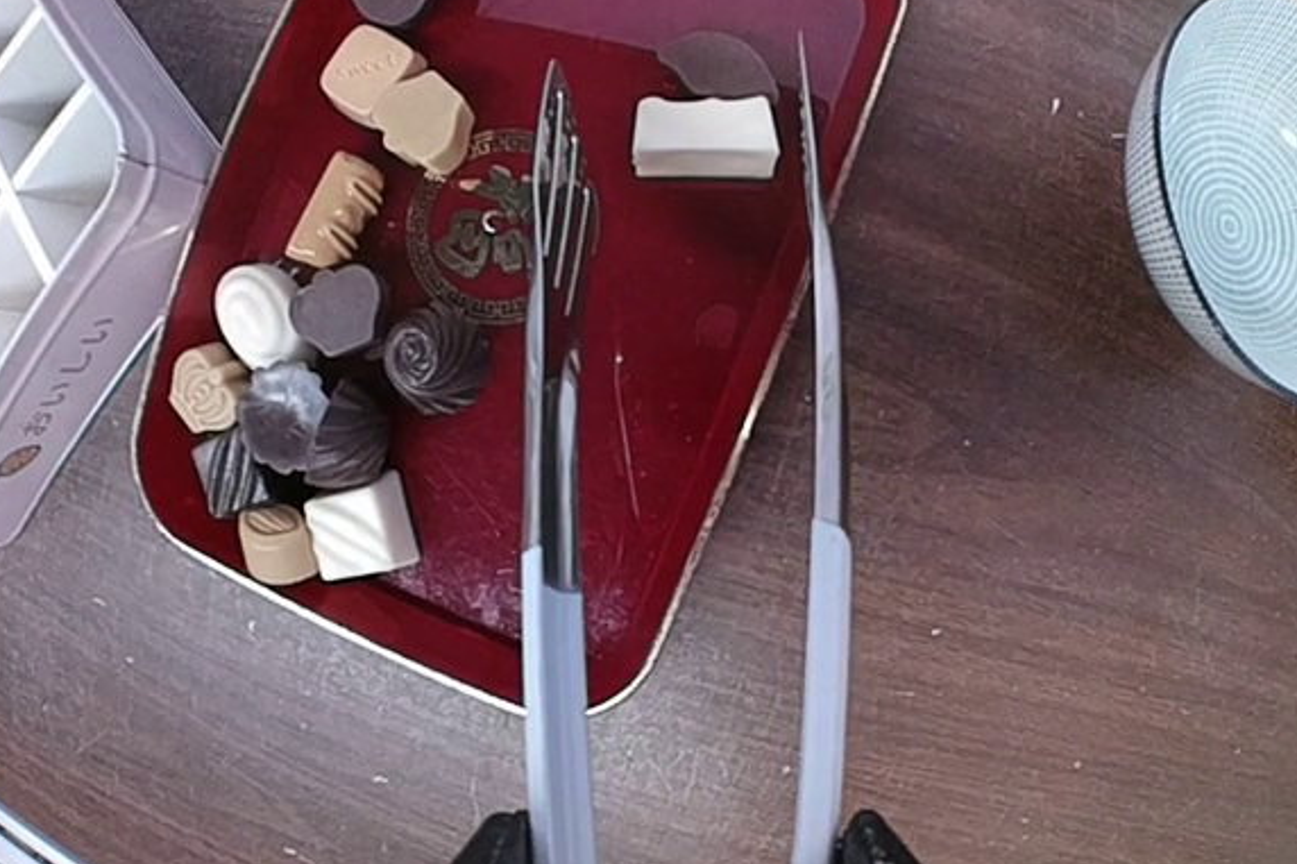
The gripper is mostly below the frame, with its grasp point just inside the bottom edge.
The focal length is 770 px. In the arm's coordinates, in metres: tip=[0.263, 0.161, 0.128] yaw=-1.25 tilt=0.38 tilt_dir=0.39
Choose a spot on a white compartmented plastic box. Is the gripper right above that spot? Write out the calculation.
White compartmented plastic box: at (73, 157)
Where the gripper would land: (693, 615)
Gap right in the picture ~ -0.176 m
Gap up in the picture ~ 0.135 m
Picture right, in the arm's axes = (cos(yaw), sin(yaw)) = (cos(-1.25), sin(-1.25)) = (0.315, -0.949)
Picture up, in the arm's axes = (-sin(yaw), cos(yaw)) = (0.949, 0.315)
Move = gap right * picture right + gap up * picture up = -0.176 * (0.315, -0.949) + 0.135 * (0.949, 0.315) = (0.073, 0.210) m
Target = tip + move = (0.263, 0.161) + (0.073, 0.210) = (0.336, 0.371) m
Distance to move = sqrt(0.073**2 + 0.210**2) = 0.222 m
Lined up (within 0.02 m)? 0.222 >= 0.02, so no
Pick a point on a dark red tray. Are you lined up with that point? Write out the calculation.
Dark red tray: at (697, 282)
Where the gripper would land: (693, 615)
Gap right in the picture ~ 0.003 m
Gap up in the picture ~ 0.091 m
Picture right, in the arm's axes = (cos(yaw), sin(yaw)) = (cos(-1.25), sin(-1.25)) = (0.315, -0.949)
Picture up, in the arm's axes = (-sin(yaw), cos(yaw)) = (0.949, 0.315)
Move = gap right * picture right + gap up * picture up = 0.003 * (0.315, -0.949) + 0.091 * (0.949, 0.315) = (0.087, 0.026) m
Target = tip + move = (0.263, 0.161) + (0.087, 0.026) = (0.350, 0.187) m
Distance to move = sqrt(0.087**2 + 0.026**2) = 0.091 m
Lined up (within 0.02 m)? 0.091 >= 0.02, so no
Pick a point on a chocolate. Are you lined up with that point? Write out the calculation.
Chocolate: at (436, 352)
Where the gripper would land: (693, 615)
Gap right in the picture ~ -0.063 m
Gap up in the picture ~ 0.073 m
Picture right, in the arm's axes = (cos(yaw), sin(yaw)) = (cos(-1.25), sin(-1.25)) = (0.315, -0.949)
Picture up, in the arm's axes = (-sin(yaw), cos(yaw)) = (0.949, 0.315)
Move = gap right * picture right + gap up * picture up = -0.063 * (0.315, -0.949) + 0.073 * (0.949, 0.315) = (0.049, 0.083) m
Target = tip + move = (0.263, 0.161) + (0.049, 0.083) = (0.312, 0.244) m
Distance to move = sqrt(0.049**2 + 0.083**2) = 0.096 m
Lined up (within 0.02 m)? 0.096 >= 0.02, so no
